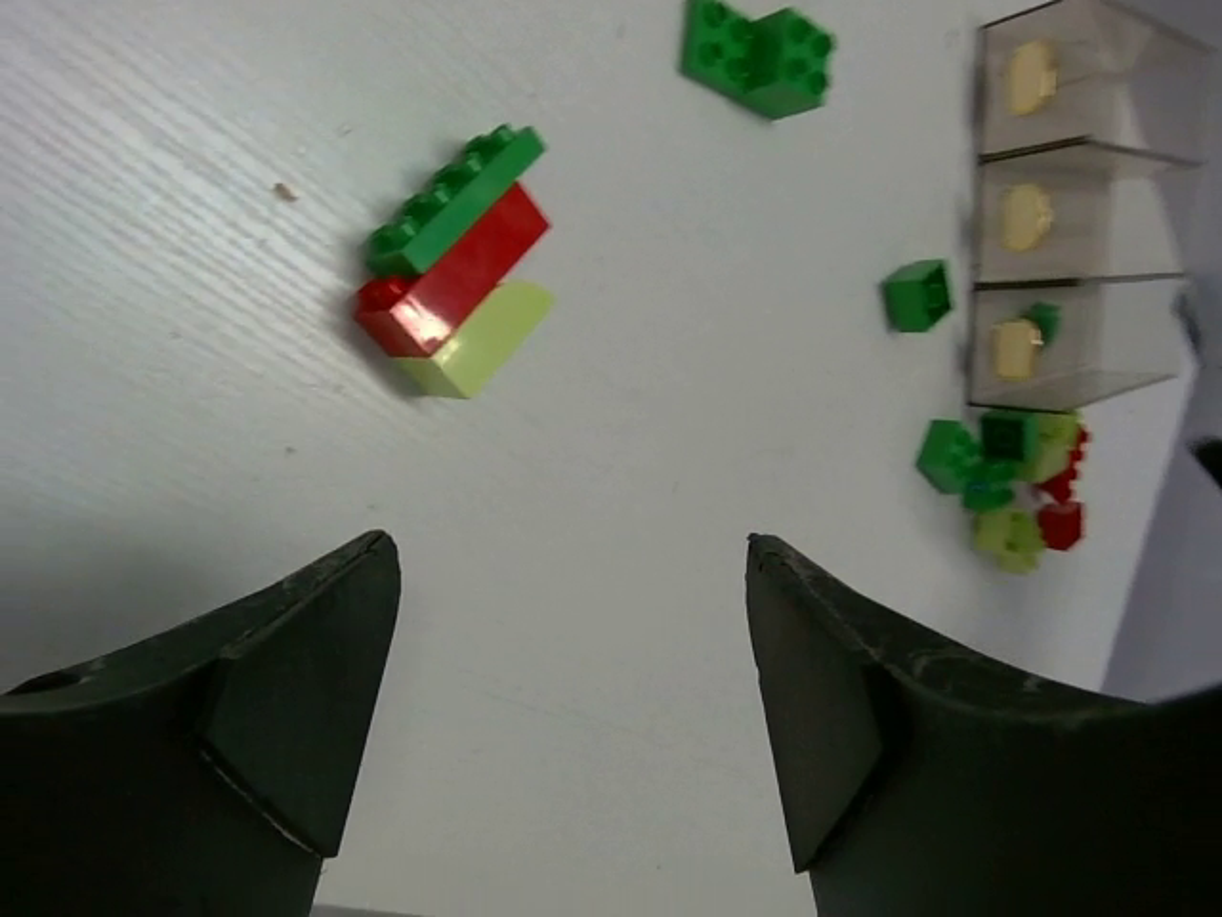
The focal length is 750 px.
Query: Drawing a vertical divider line midway between the small dark green lego located at (913, 291) and the long green brick located at (434, 218), which side of it is the small dark green lego located at (913, 291) on, right or left? Format: JSON
Result: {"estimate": "right"}
Query: Someone sees this photo reflected in a mirror. Which half, right or left, should they look at to find the small dark green lego located at (913, 291)? Format: JSON
Result: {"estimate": "left"}
